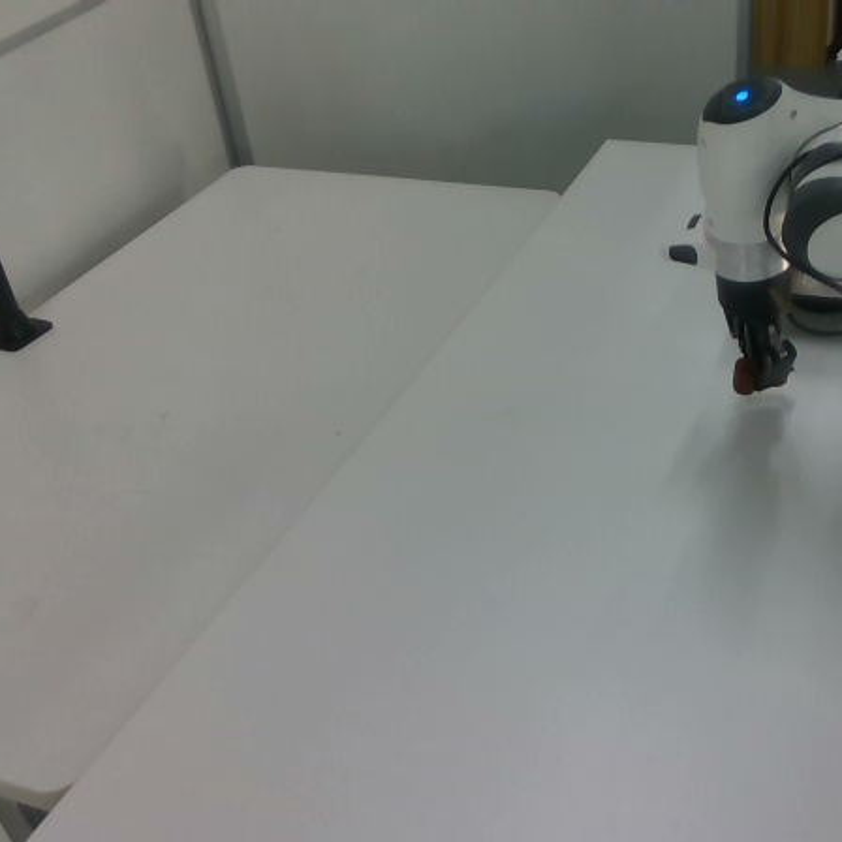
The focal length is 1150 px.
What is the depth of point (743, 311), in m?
1.151
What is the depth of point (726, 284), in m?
1.139
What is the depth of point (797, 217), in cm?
97.0
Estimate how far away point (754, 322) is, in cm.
117.8
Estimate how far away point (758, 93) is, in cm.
99.9
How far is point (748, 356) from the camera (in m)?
1.259
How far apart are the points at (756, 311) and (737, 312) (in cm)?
2.0
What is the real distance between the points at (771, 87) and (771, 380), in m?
0.344
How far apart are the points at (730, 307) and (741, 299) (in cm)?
2.1
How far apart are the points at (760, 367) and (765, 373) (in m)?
0.019
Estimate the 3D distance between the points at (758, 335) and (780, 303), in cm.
4.7
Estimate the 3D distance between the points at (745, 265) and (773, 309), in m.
0.072
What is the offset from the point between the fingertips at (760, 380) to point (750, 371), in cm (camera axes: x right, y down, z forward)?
-1.0, -1.1, 0.5
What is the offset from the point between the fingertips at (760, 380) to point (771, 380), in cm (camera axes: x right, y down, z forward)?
0.6, 0.2, -3.2
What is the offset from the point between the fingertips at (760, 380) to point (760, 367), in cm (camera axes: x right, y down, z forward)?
-1.0, -1.1, -5.3
